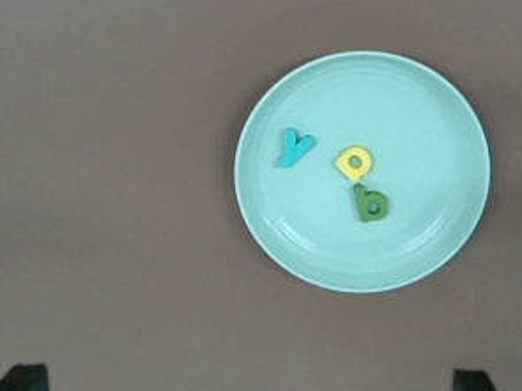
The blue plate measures 19.9cm across.
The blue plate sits 56.9cm from the camera.
